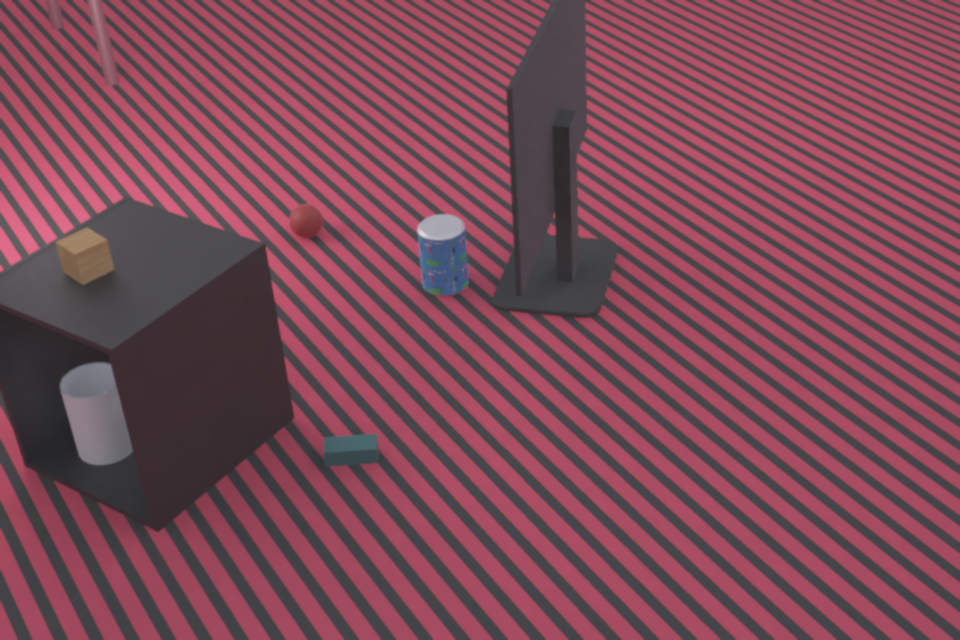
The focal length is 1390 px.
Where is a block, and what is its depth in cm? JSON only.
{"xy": [85, 256], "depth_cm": 171.0}
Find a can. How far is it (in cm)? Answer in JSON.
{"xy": [443, 255], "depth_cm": 213.1}
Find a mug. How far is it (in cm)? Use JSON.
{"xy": [96, 414], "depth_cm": 182.3}
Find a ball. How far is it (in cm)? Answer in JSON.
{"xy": [306, 221], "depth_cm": 231.2}
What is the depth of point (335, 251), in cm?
230.8
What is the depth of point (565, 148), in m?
2.041
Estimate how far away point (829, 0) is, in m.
3.066
